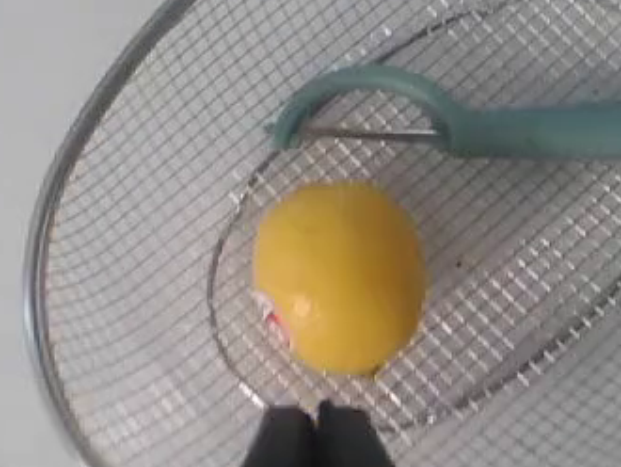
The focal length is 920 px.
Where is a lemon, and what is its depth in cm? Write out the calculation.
Pixel: (337, 277)
Opposite edges: (339, 181), (339, 373)
Apparent size = 373 − 181 = 192 px
Physical size ≈ 6.3 cm
Distance from the camera = focal length × physical size ÷ apparent size = 920 × 6.3 ÷ 192 = 30.2 cm
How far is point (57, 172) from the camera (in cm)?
29.4
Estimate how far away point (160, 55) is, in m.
0.315
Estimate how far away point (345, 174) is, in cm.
35.0
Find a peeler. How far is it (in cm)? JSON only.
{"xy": [550, 125], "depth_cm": 33.2}
